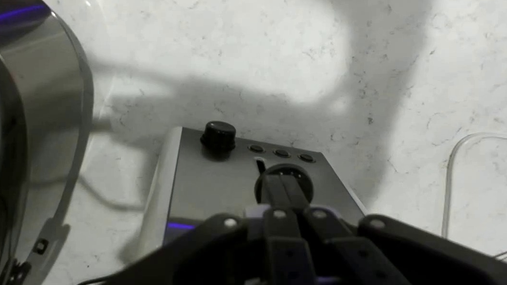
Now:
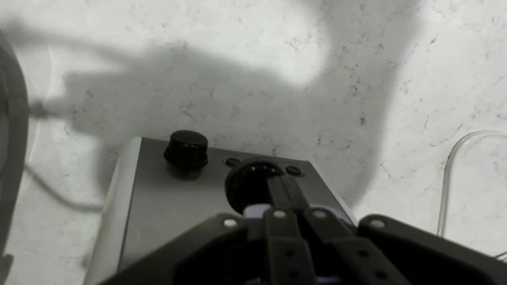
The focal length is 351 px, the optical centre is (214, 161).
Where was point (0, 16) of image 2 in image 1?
[79, 31]
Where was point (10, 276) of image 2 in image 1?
[66, 243]
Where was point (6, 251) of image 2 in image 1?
[65, 222]
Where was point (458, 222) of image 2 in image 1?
[463, 218]
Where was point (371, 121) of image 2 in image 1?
[377, 121]
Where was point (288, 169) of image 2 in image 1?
[302, 156]
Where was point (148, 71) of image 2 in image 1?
[189, 74]
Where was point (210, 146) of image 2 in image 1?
[237, 136]
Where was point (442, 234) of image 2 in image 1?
[446, 230]
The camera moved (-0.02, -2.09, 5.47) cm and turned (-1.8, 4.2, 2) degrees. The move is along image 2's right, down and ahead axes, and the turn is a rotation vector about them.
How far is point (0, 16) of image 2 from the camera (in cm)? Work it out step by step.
Same point in image 1: (79, 31)
Lens distortion: small
Corrected for the turn = (79, 31) rotated by (1.8, -4.2, -2) degrees = (42, 19)
Parallax in x = 42 - 0 = 42 px
Pixels from centre = 42 - 214 = -172 px
Depth = (focal length * move right - pixels from centre * move ahead) / parallax = (351 * (-0.02) - (-172) * 5.47) / 42 = (-7.02 - (-940.84)) / 42 = 933.82 / 42 = 22.2 cm
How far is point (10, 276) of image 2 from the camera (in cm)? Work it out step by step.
Same point in image 1: (66, 243)
Lens distortion: small
Corrected for the turn = (66, 243) rotated by (1.8, -4.2, -2) degrees = (39, 240)
Parallax in y = 240 - 276 = -36 px
Pixels from centre = 240 - 161 = 79 px
Depth = (focal length * move down - pixels from centre * move ahead) / parallax = (351 * (-2.09) - 79 * 5.47) / (-36) = (-733.59 - 432.13) / (-36) = -1165.72 / (-36) = 32.4 cm
